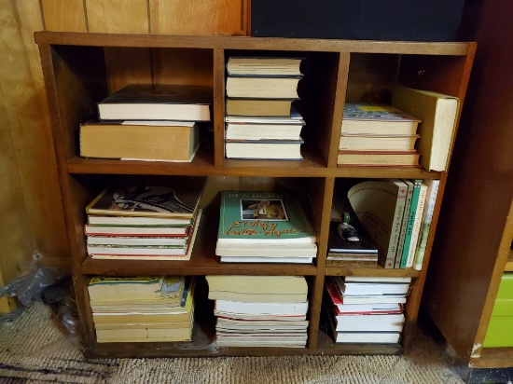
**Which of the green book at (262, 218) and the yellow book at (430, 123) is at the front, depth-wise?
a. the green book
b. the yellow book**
b. the yellow book

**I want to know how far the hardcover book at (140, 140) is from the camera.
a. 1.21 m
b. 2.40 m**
a. 1.21 m

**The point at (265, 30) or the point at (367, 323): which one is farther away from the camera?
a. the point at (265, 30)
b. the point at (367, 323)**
b. the point at (367, 323)

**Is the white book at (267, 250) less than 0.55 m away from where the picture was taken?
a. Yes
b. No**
b. No

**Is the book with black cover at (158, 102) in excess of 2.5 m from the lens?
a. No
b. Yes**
a. No

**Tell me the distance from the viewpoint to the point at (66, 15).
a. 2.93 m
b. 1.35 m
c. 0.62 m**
b. 1.35 m

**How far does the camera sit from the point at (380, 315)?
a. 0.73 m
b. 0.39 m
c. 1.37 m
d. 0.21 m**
c. 1.37 m

